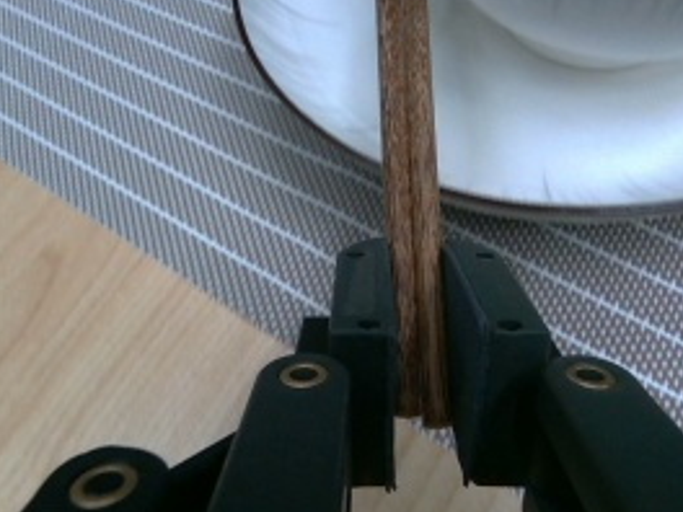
> Depth of point <425, 21> from the viewer? Give it in mm.
111
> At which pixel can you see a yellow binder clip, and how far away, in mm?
Not visible.
> What's the camera depth reading for the plate near <358, 115>? Give it in mm.
160
